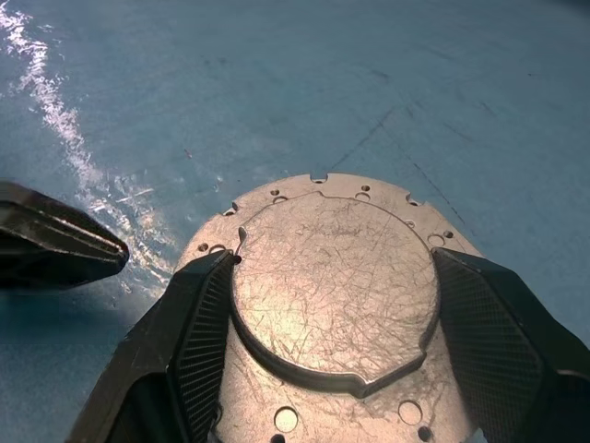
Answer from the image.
please estimate depth for the lid at [331, 276]
3.8 inches.

please estimate depth for the surface at [67, 385]
5.2 inches.

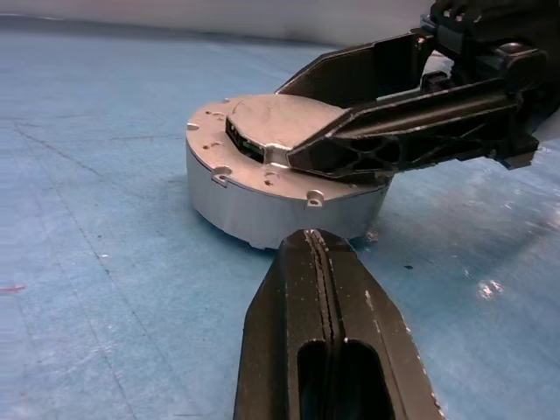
please estimate depth for the surface at [358, 167]
4.8 inches.

please estimate depth for the motor housing at [263, 205]
4.8 inches.

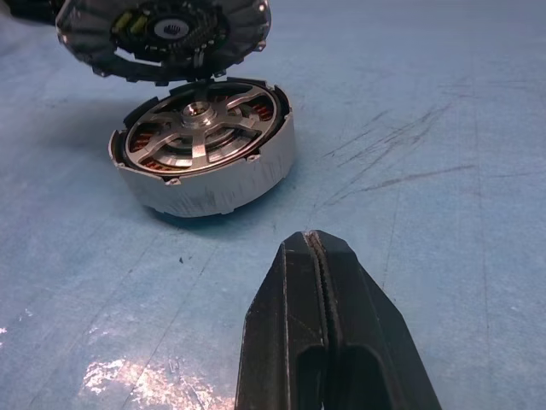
please estimate depth for the motor housing at [212, 193]
6.0 inches.

please estimate depth for the spoked rotor at [198, 127]
6.7 inches.

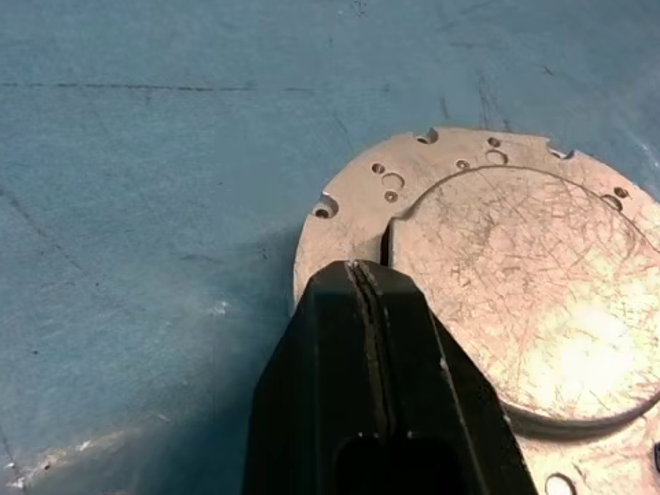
please estimate depth for the lid at [537, 298]
4.1 inches.

please estimate depth for the surface at [360, 54]
8.0 inches.

